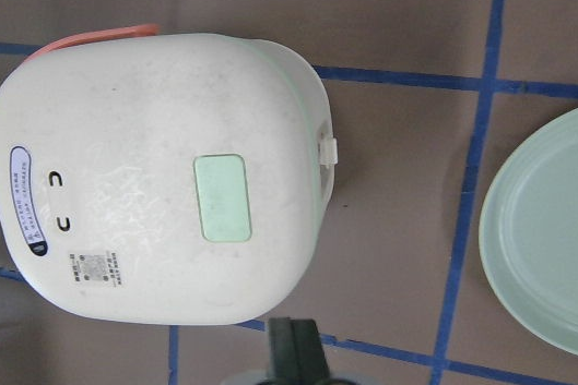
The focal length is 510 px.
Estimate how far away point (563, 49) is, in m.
0.358
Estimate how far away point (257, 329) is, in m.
0.477
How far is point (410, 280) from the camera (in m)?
0.425
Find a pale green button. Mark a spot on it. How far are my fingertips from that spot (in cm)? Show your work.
Where the fingertips would meet: at (290, 349), depth ≈ 16.0 cm
Pale green button: at (221, 175), depth ≈ 24.8 cm
Ahead = object depth - fingertip depth = 24.8 - 16.0 = 8.8 cm
Right of the fingertips ≈ -2.8 cm
Down from the fingertips ≈ -5.4 cm
Straight-line distance = √(ahead² + right² + down²) = √(8.8² + (-2.8)² + (-5.4)²) = 10.7 cm
